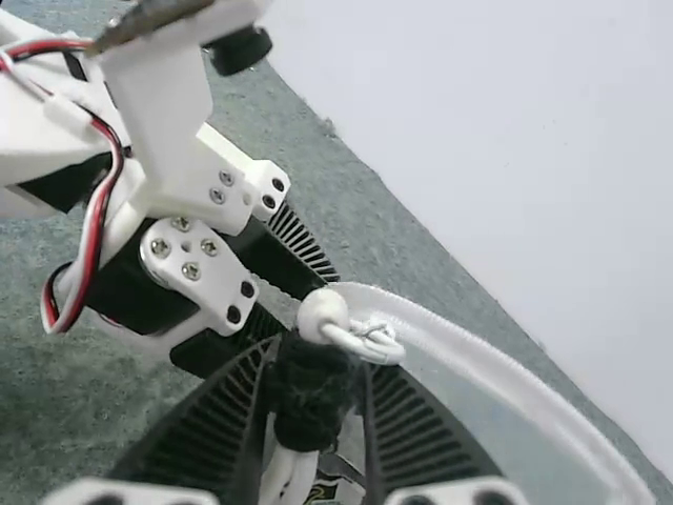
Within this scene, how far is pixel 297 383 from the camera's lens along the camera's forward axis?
112 mm

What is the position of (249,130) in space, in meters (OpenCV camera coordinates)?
(-0.112, -0.142, 0.551)

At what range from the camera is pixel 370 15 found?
603 mm

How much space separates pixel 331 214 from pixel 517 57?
257 millimetres

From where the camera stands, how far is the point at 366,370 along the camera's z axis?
11.5cm

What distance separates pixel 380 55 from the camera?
1.975 ft

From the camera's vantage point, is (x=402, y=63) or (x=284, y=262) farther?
(x=402, y=63)

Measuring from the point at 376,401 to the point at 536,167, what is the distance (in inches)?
18.23

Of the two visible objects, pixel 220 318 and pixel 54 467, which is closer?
pixel 220 318

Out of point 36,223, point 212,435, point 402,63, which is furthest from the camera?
point 402,63

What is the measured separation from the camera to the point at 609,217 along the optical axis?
1.519ft

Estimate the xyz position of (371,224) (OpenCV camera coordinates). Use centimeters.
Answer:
(2.9, -3.3, 54.6)

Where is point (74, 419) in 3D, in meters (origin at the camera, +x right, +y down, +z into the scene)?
(-0.150, 0.092, 0.263)

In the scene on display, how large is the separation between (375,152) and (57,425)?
46.7 cm

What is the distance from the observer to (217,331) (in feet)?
0.478

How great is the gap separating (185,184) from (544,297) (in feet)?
1.541

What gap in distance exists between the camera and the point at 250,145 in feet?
1.744

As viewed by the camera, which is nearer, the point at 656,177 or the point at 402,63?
the point at 656,177

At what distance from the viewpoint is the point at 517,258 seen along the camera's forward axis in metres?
0.527

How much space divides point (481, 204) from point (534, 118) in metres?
0.106

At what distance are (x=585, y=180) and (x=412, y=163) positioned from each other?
196 mm

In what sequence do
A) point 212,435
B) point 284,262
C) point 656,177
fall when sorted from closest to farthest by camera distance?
point 212,435 < point 284,262 < point 656,177

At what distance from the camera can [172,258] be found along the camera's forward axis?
0.419ft
